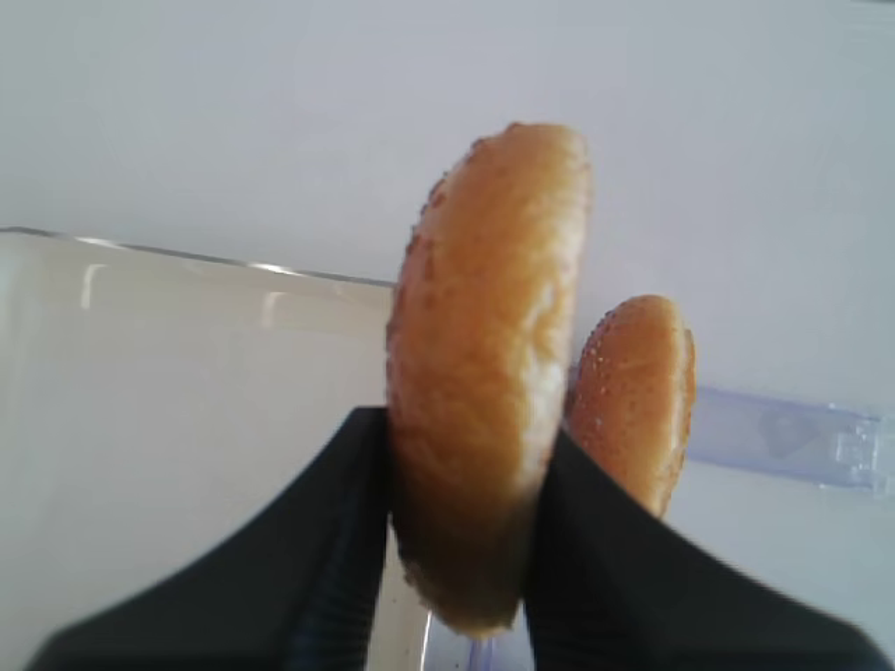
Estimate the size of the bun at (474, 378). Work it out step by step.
True size ≈ 7.9 cm
Endpoints: (443, 621), (506, 129)
Size in the image = √((506 − 443)² + (621 − 129)²) = 496 px
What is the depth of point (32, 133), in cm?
35.0
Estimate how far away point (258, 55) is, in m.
0.346
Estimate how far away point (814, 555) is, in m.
0.309
